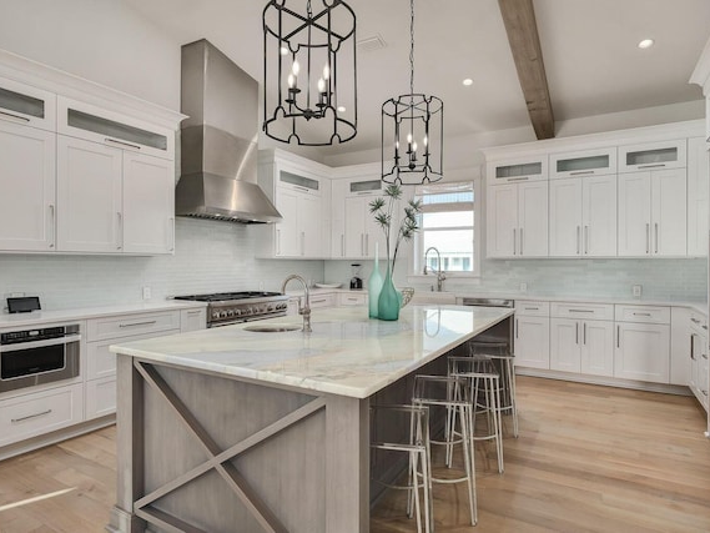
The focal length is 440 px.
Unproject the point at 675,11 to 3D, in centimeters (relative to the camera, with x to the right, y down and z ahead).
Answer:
(253, -201, 354)

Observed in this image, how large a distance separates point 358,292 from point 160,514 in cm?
437

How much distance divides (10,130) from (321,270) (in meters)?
4.54

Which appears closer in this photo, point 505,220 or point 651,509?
point 651,509

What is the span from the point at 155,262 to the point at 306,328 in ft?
8.59

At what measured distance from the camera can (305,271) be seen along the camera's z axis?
262 inches

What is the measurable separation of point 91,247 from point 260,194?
6.56 feet

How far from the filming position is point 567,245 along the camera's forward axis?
5.10 meters

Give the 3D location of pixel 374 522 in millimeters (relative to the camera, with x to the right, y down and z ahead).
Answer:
(98, 1275, 2202)

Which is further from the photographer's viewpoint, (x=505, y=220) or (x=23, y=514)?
(x=505, y=220)

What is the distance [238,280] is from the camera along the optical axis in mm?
5431

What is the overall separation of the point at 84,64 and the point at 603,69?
4.79m

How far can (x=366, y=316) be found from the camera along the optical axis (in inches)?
126

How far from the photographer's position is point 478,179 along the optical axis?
590 centimetres

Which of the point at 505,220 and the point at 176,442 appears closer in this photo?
the point at 176,442

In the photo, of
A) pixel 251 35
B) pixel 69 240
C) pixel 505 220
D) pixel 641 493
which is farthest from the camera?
pixel 505 220

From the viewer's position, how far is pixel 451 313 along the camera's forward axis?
3.37 meters

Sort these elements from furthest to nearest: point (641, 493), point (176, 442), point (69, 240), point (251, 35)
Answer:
1. point (251, 35)
2. point (69, 240)
3. point (641, 493)
4. point (176, 442)

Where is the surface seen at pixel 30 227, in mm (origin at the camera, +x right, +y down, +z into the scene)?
(-2323, -276, 3108)

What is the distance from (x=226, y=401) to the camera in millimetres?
1880

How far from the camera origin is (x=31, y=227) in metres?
3.12

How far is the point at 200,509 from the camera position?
1969mm

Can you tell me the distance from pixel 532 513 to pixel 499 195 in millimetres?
3924
